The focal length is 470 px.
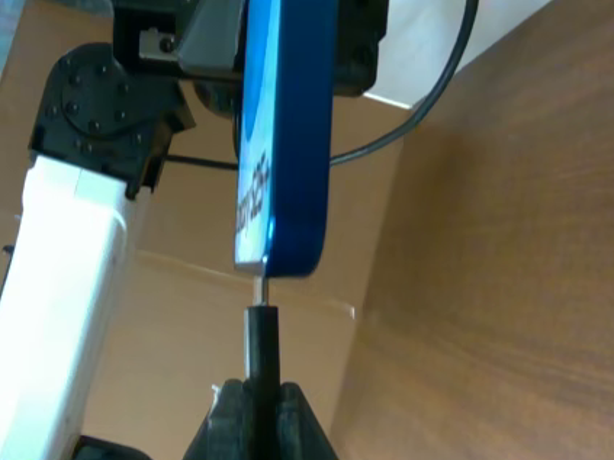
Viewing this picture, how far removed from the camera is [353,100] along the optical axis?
952 mm

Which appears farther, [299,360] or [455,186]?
[299,360]

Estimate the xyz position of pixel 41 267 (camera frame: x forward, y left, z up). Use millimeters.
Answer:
(245, 144, -21)

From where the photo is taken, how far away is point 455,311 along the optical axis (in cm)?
58.3

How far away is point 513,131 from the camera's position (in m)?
0.570

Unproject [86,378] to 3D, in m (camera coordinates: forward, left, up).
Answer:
(0.268, 0.130, -0.087)

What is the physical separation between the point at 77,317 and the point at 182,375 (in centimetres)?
63.7

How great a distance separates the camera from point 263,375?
8.8 cm

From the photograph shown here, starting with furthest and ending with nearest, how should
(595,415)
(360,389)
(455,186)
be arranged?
(360,389) → (455,186) → (595,415)

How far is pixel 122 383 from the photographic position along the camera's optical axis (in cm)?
82.5

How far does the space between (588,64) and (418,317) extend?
361mm

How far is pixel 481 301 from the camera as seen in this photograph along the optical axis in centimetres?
53.5

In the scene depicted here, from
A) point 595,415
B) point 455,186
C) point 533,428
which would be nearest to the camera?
point 595,415

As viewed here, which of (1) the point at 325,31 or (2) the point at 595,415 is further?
(2) the point at 595,415

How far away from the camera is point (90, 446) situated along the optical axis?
1.004ft

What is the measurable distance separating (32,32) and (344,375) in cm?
88.2

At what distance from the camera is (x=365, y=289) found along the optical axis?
2.962ft

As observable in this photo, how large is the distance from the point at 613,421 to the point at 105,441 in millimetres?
353

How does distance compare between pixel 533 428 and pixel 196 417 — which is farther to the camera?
pixel 196 417

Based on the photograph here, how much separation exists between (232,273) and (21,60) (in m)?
0.571

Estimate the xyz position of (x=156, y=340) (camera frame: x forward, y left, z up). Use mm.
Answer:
(837, 275, -200)

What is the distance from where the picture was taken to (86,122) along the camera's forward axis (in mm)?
234

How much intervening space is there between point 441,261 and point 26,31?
86.1 cm
